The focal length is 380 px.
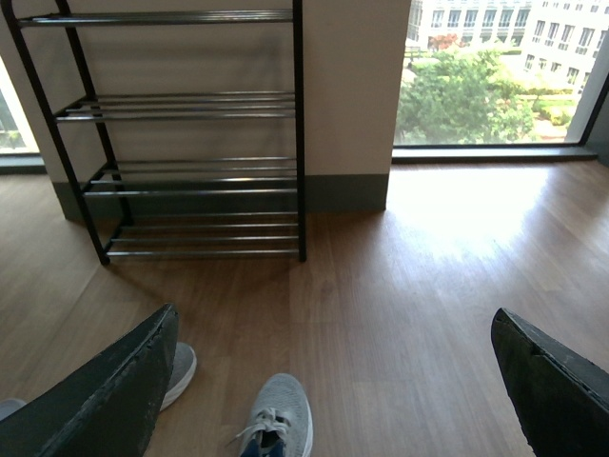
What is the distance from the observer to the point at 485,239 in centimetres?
101.4

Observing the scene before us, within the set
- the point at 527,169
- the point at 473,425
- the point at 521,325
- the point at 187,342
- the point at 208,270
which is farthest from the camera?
the point at 527,169

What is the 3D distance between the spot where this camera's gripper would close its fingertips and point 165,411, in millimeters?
623

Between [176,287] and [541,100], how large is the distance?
1480 millimetres

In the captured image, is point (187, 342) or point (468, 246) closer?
point (187, 342)

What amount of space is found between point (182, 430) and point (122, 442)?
1.967ft

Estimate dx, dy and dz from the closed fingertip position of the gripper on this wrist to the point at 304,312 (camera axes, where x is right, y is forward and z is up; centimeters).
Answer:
(-0.7, 68.8, -14.4)

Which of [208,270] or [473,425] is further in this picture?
[208,270]

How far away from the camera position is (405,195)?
1.23 metres

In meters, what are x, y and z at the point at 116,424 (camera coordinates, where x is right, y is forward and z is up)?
(-0.036, 0.071, -0.036)

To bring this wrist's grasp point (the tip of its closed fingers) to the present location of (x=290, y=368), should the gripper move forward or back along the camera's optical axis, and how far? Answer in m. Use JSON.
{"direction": "forward", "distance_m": 0.576}

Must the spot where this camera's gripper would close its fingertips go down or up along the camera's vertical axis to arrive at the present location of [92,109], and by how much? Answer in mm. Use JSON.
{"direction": "up", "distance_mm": 297}

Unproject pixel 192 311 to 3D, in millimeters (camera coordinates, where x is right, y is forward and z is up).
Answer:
(-233, 788, -165)

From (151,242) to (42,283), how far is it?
25.8cm

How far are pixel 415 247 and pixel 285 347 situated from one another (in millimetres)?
454

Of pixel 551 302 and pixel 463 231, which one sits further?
pixel 463 231

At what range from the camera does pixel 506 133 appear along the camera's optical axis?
1504 millimetres

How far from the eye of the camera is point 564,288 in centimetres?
85.2

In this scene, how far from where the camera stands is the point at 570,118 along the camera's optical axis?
148.2 cm

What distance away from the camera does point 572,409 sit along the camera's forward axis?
73mm

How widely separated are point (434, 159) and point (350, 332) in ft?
3.09

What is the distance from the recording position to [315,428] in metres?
0.59

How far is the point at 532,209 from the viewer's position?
115.5cm

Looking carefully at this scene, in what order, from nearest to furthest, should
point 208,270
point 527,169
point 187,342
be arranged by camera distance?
point 187,342, point 208,270, point 527,169

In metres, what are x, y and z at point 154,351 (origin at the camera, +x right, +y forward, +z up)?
(-0.033, 0.083, -0.026)

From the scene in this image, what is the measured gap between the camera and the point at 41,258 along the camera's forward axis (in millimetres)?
939

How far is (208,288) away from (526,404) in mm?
810
